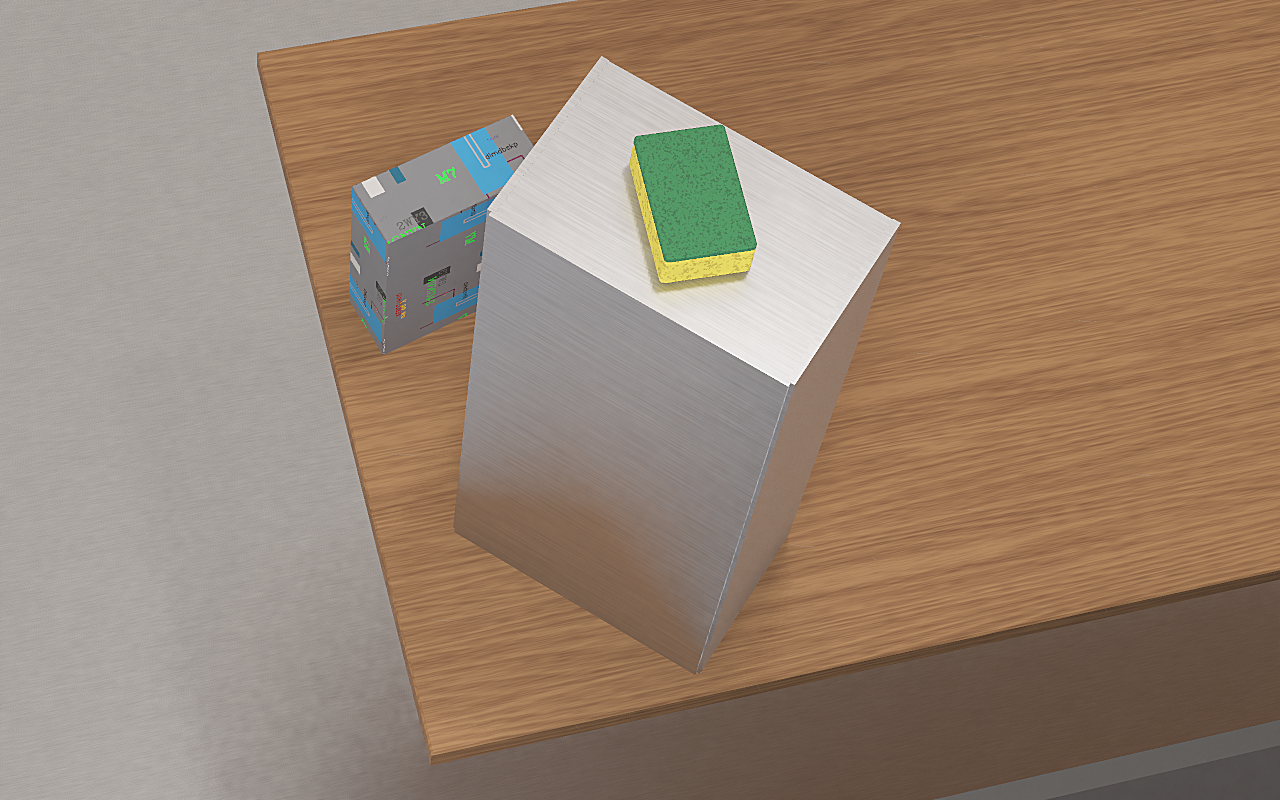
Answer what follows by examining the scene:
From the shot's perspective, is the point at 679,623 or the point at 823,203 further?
the point at 679,623

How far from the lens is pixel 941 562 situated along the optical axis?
265.3 cm

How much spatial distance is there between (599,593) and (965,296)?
50.6 cm

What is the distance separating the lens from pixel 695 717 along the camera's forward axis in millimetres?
3414

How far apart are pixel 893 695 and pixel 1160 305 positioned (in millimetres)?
815

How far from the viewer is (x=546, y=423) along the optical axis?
7.666 feet

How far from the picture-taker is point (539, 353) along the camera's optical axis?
2246mm

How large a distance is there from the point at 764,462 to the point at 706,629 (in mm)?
332

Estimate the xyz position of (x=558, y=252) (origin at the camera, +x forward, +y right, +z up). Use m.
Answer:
(2.106, -0.060, 0.109)

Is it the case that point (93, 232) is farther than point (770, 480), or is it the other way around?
point (93, 232)

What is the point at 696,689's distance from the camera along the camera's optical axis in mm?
2571

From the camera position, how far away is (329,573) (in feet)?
11.318

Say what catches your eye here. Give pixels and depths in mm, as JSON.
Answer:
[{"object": "box", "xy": [428, 233], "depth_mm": 2532}]

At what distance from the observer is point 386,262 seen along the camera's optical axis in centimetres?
253.8

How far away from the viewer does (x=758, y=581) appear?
8.599 ft

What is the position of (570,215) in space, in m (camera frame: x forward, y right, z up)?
(2.122, -0.052, 0.137)

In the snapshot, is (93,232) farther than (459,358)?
Yes

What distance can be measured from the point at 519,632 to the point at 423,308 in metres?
0.318
